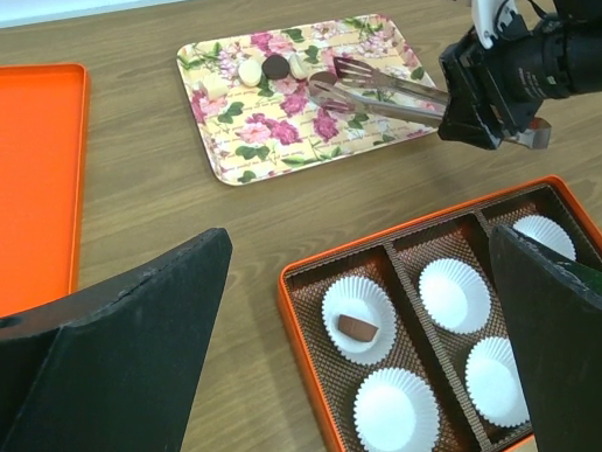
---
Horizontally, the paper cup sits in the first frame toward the right.
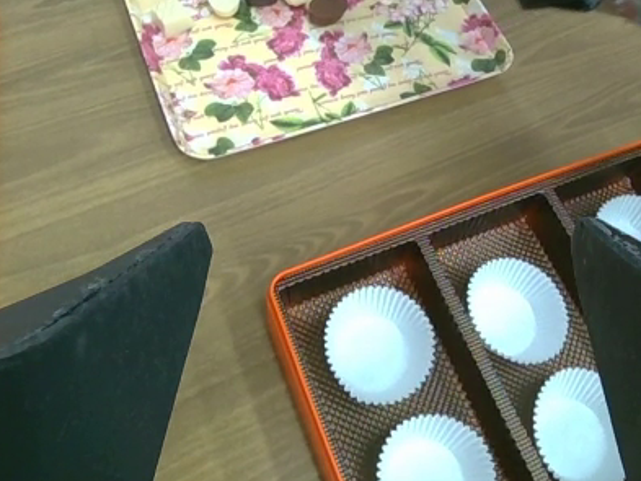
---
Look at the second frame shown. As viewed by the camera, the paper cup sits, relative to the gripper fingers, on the right.
